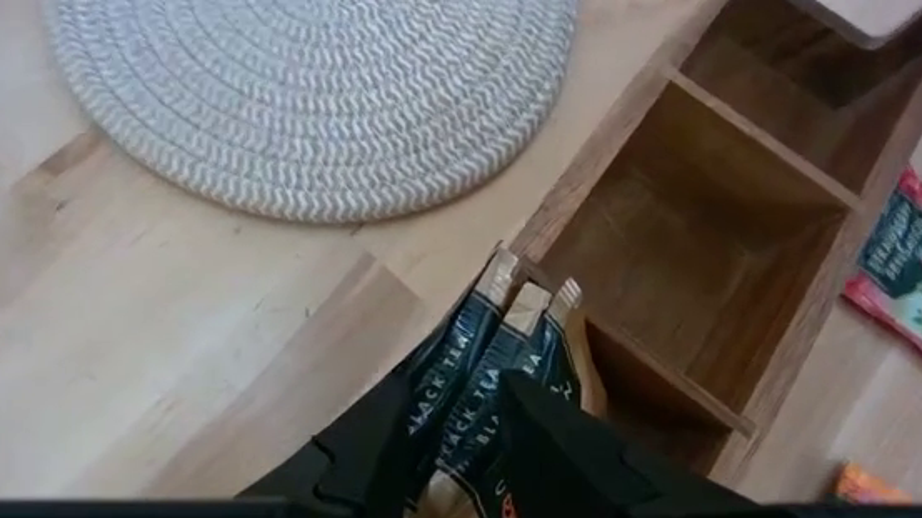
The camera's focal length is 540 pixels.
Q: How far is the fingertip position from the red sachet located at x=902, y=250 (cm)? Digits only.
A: 20.2
